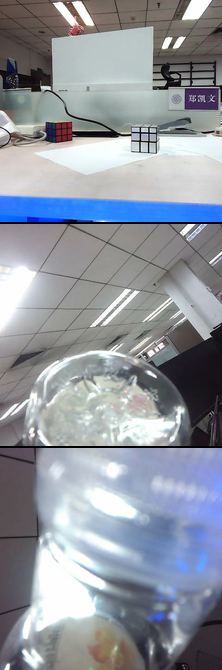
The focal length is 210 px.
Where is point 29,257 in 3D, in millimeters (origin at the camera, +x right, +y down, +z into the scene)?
(-692, -658, 1872)

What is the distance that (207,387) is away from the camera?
1.250 metres

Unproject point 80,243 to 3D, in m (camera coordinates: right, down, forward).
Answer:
(-0.282, -0.865, 2.022)

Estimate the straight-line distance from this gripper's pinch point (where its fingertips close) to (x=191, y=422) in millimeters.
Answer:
1174

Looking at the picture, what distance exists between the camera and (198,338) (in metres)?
3.601

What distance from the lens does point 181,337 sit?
3.790 metres

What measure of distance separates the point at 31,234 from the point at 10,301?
78.2 centimetres

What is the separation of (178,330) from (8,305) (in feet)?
9.216

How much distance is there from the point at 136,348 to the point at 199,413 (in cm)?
502.0

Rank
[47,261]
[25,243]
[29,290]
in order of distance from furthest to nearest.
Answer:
[29,290] > [47,261] > [25,243]

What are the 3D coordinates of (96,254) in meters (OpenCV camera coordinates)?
(-0.153, -0.855, 2.266)

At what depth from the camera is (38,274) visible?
6.861ft

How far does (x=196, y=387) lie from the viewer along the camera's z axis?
1.222 m

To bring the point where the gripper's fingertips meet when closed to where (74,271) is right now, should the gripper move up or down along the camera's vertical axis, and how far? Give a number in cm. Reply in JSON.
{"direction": "up", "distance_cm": 72.5}

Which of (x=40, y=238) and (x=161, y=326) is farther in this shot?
(x=161, y=326)

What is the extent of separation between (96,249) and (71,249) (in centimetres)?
29.0

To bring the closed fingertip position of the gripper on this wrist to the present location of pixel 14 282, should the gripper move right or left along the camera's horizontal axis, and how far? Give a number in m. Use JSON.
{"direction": "left", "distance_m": 0.879}

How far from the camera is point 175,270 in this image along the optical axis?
3.607m

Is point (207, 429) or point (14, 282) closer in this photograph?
point (207, 429)

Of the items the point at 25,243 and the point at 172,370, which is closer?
the point at 172,370

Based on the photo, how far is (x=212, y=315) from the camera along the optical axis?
3.266 metres

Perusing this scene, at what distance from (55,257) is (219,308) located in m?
2.543

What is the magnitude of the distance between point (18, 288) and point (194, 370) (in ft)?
5.769

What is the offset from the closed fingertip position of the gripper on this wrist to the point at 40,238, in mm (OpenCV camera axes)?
(-565, -817, 1667)

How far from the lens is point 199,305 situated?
11.079 ft

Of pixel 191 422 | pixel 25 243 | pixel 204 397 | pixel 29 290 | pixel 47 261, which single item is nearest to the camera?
pixel 191 422

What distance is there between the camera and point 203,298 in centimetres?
334.1
